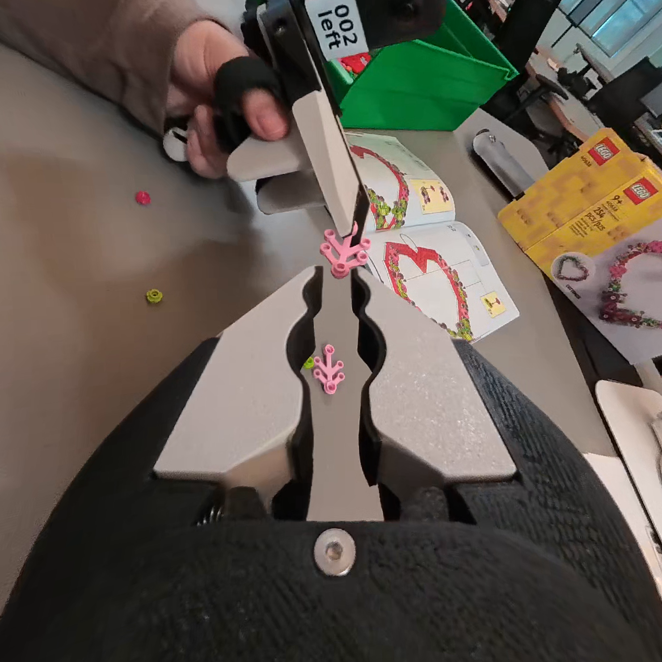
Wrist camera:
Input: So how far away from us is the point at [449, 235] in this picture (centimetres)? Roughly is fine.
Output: The camera is 35 cm from the point at [449, 235].
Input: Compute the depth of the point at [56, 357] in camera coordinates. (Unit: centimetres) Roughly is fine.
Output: 16 cm.
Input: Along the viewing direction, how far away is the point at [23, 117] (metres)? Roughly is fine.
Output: It's about 0.20 m away.
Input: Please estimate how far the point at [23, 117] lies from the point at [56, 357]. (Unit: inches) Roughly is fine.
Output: approx 6 in
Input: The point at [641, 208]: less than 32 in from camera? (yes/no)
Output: yes
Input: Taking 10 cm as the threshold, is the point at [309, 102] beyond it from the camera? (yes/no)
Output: yes
